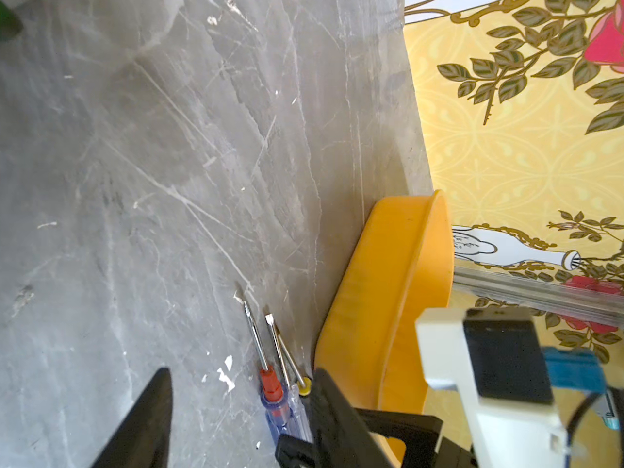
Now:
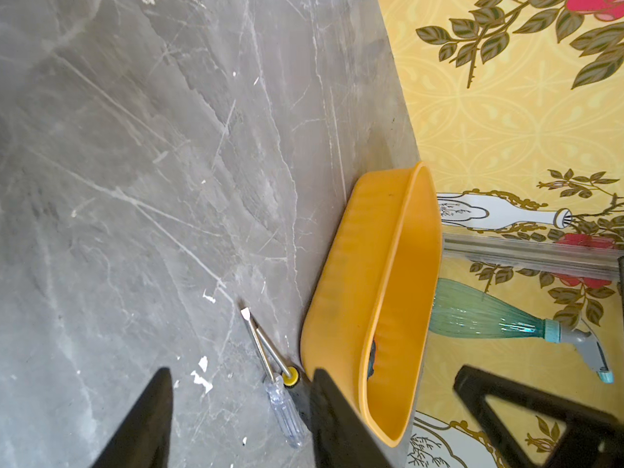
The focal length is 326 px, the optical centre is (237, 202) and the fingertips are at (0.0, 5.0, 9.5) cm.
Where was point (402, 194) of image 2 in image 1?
[421, 219]
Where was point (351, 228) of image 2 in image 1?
[369, 248]
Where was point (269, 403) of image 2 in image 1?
[283, 410]
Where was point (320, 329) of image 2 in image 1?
[335, 343]
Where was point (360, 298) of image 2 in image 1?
[378, 316]
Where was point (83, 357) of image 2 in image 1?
[130, 339]
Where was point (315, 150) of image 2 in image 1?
[340, 171]
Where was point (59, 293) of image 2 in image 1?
[117, 277]
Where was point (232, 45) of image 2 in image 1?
[277, 66]
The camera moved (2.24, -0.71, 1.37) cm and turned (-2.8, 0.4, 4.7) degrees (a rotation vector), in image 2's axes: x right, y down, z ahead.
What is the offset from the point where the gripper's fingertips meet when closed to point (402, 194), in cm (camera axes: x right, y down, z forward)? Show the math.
In image 1: (421, 219)
Lens distortion: small
Corrected for the turn = (421, 219) rotated by (2.8, -0.4, -4.7) degrees = (418, 188)
Disparity in x = 418 - 402 = 16 px
Pixels from centre = 418 - 237 = 181 px
Depth = (focal length × move right - pixels from centre × move ahead) / disparity = (326 × 2.24 - 181 × 1.37) / 16 = (730.24 - 247.97) / 16 = 482.27 / 16 = 30.1 cm
Right of the camera = (x - centre x) × depth / focal length = (402 - 237) × 30.1 / 326 = 15.2 cm
Down from the camera = (y - centre y) × depth / focal length = (194 - 202) × 30.1 / 326 = -0.7 cm
Offset = (right, down, depth) - fingertips = (15.2, -0.7, 30.1) - (0.0, 5.0, 9.5) = (15.2, -5.7, 20.6) cm
Is that point where the fingertips would close? no
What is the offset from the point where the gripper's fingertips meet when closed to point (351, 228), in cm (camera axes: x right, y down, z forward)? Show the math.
In image 1: (369, 248)
Lens distortion: small
Corrected for the turn = (369, 248) rotated by (2.8, -0.4, -4.7) degrees = (368, 221)
Disparity in x = 368 - 351 = 17 px
Pixels from centre = 368 - 237 = 131 px
Depth = (focal length × move right - pixels from centre × move ahead) / disparity = (326 × 2.24 - 131 × 1.37) / 17 = (730.24 - 179.47) / 17 = 550.77 / 17 = 32.4 cm
Right of the camera ≈ 11.3 cm
Down from the camera ≈ 2.4 cm
Offset = (right, down, depth) - fingertips = (11.3, 2.4, 32.4) - (0.0, 5.0, 9.5) = (11.3, -2.6, 22.9) cm
Is that point where the fingertips would close? no
